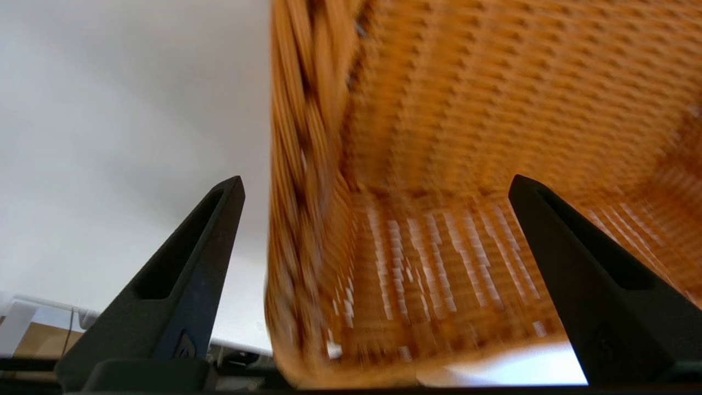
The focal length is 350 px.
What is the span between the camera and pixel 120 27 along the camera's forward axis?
0.124m

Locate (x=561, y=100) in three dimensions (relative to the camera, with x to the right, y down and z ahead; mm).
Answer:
(114, -57, 195)

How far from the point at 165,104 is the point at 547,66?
0.600ft

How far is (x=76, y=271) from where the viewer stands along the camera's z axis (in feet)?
0.547

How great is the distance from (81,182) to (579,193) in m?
0.283

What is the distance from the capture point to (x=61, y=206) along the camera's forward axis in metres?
0.149

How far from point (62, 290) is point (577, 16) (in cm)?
28.5

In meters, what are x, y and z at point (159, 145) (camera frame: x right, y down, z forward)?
(-0.083, -0.024, 0.148)

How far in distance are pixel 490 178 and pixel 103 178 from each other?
7.75 inches

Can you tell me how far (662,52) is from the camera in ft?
0.646

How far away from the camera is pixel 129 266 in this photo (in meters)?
0.174

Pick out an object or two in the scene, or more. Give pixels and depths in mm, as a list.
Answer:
- white table (109, 109): 136 mm
- basket (438, 165): 196 mm

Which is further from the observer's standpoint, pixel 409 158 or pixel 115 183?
pixel 409 158

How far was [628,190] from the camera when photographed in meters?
0.247

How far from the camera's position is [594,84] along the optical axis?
0.196 metres

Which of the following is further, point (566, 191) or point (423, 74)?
point (566, 191)

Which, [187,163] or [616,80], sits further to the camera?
[616,80]

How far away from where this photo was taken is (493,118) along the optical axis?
19.0cm
